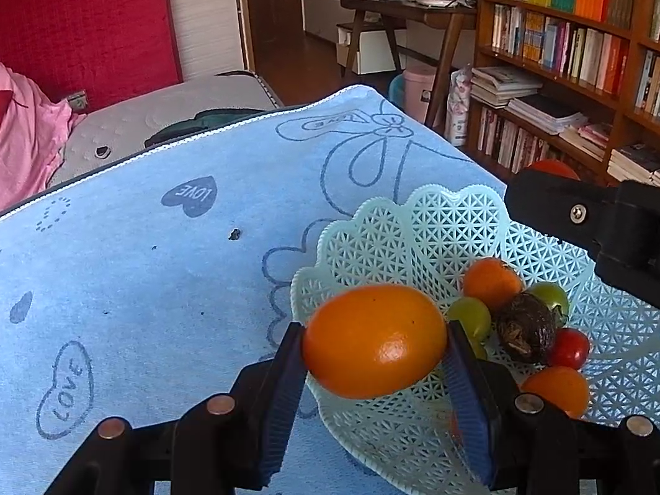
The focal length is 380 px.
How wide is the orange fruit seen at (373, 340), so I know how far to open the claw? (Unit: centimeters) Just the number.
4.2
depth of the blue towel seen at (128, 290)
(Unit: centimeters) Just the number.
26.3
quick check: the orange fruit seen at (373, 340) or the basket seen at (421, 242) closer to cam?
orange fruit
